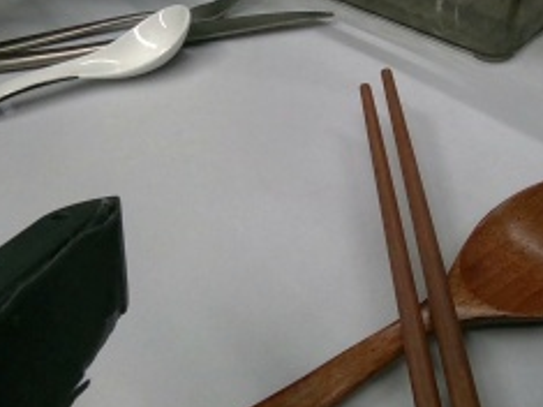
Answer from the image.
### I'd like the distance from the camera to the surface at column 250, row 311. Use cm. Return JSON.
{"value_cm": 16.7}

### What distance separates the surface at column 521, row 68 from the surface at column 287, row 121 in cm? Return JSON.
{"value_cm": 10.9}

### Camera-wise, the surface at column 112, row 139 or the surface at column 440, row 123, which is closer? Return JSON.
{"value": "surface at column 440, row 123"}

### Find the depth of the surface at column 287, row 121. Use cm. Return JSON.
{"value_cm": 22.6}

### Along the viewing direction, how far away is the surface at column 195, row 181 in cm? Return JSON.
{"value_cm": 21.4}

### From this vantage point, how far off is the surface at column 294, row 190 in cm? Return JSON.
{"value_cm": 19.8}

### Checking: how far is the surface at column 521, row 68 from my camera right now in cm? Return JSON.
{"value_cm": 21.6}

